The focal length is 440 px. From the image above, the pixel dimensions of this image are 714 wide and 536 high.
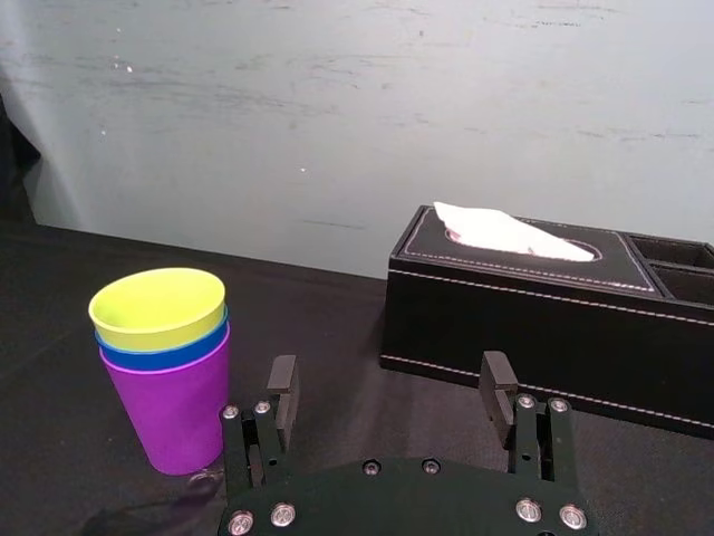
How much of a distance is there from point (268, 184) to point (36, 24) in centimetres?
49.4

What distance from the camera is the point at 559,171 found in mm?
615

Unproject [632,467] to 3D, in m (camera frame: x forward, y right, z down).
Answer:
(0.266, 0.165, 0.118)

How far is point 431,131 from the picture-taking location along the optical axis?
2.112 feet

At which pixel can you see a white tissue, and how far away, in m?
(501, 232), 0.322 m

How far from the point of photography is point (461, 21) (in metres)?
0.57

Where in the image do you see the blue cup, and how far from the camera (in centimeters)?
(163, 355), 20.1 centimeters

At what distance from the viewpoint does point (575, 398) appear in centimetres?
30.4

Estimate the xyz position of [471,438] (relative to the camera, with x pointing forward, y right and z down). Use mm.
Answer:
(282, 71, 105)

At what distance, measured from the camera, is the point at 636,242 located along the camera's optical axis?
36.3cm

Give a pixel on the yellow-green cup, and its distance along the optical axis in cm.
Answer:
(156,307), 24.8 cm

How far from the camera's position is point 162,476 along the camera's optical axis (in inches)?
9.69

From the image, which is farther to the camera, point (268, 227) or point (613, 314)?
point (268, 227)

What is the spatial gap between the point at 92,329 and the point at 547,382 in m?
0.37

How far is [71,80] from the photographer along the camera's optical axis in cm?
78.9

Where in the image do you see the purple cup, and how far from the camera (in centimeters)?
(172, 407), 21.6 centimeters

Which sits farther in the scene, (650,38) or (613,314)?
(650,38)

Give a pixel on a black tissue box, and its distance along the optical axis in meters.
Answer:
(524, 303), 0.284 meters

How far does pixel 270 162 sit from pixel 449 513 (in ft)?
2.30

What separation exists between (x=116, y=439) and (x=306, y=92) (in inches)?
22.09

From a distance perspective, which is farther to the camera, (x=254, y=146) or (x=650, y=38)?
(x=254, y=146)

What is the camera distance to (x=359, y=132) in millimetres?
676
